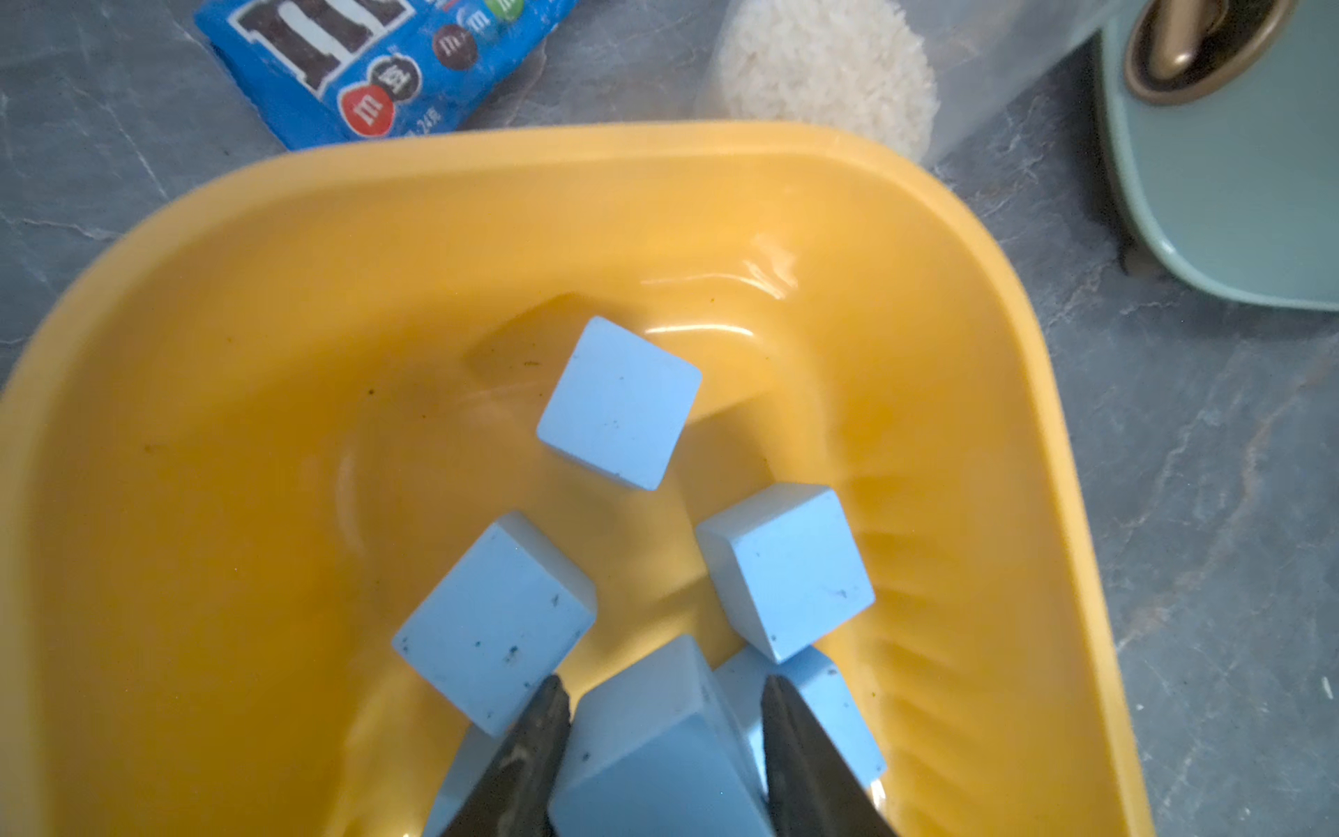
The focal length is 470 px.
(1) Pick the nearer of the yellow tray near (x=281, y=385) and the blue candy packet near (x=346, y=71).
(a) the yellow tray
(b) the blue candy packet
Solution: (a)
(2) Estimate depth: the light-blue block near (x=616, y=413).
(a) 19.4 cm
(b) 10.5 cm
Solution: (b)
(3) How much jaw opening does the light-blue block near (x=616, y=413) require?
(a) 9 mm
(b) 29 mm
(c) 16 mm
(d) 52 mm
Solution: (b)
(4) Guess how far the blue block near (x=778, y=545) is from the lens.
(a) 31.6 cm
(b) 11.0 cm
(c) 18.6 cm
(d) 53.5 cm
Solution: (b)
